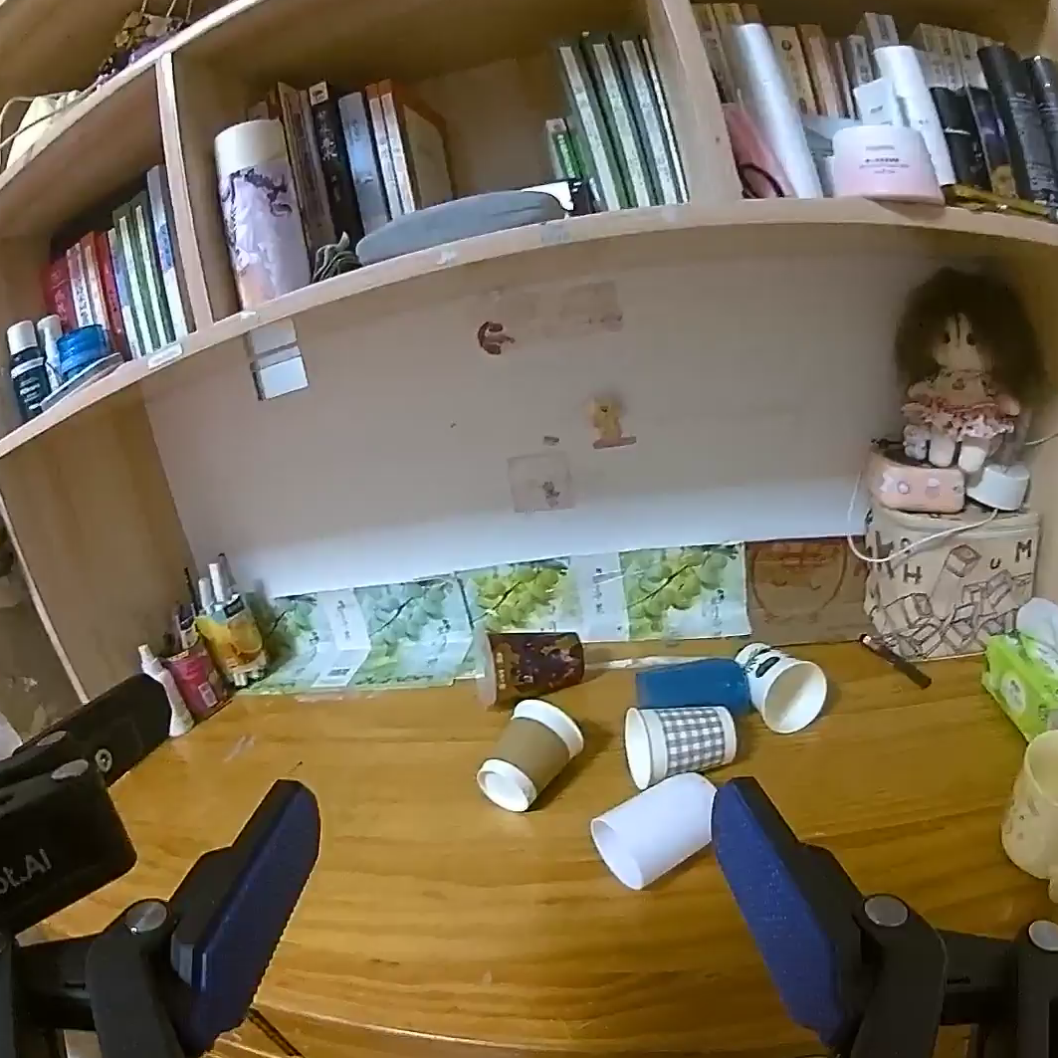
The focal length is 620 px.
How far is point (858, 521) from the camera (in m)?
0.656
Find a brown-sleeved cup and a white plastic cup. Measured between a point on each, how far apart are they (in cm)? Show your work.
Brown-sleeved cup: at (538, 739), depth ≈ 52.3 cm
White plastic cup: at (644, 838), depth ≈ 40.3 cm
Difference in the image plane ≈ 8.6 cm
Depth difference = 52.3 - 40.3 = 12.0 cm
Distance = √(difference in the image plane² + depth difference²) = √(8.6² + 12.0²) = 14.8 cm
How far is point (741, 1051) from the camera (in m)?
0.289
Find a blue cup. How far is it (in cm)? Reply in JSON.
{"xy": [716, 681], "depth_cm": 55.2}
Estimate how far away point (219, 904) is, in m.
0.075
